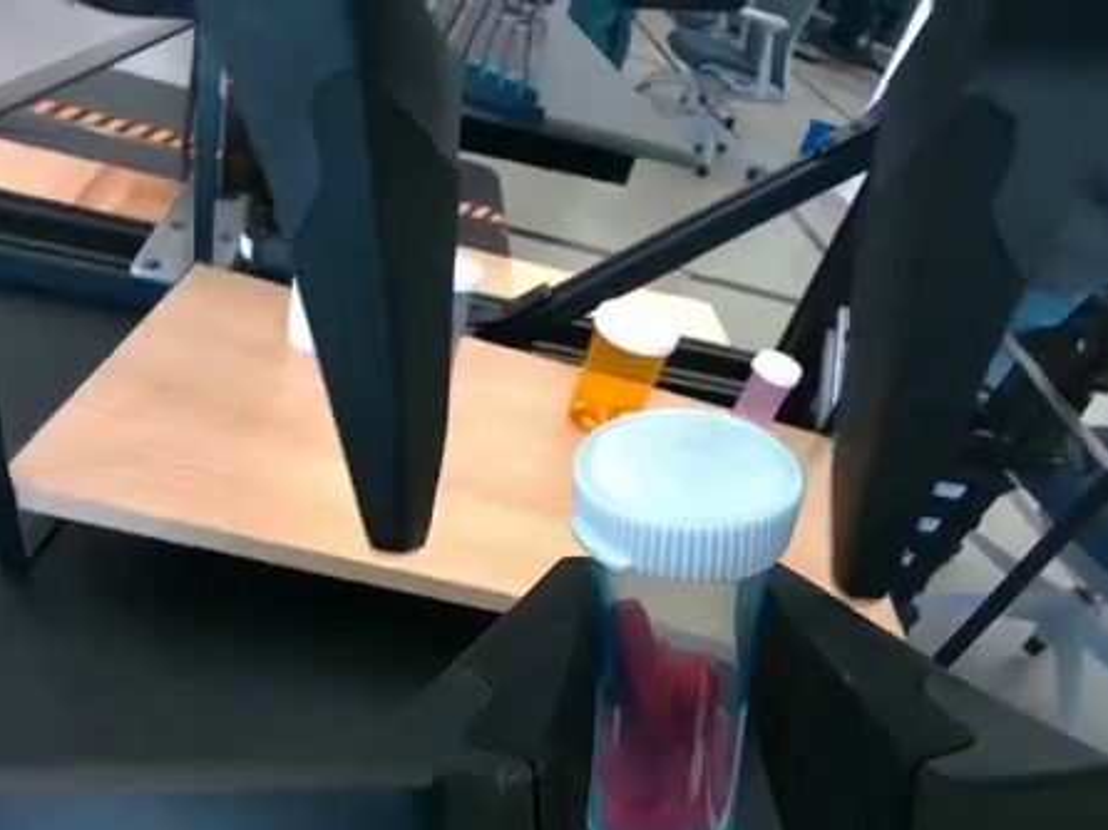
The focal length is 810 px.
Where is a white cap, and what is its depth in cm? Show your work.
Pixel: (686, 475)
Edges: (575, 495), (801, 495)
Apparent size = 801 - 575 = 226 px
Actual size: about 2.4 cm
Distance from the camera = focal length * actual size / apparent size = 810 * 2.4 / 226 = 8.6 cm
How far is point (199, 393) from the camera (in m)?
0.371
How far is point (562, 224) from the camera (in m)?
2.781
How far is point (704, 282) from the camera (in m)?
2.879
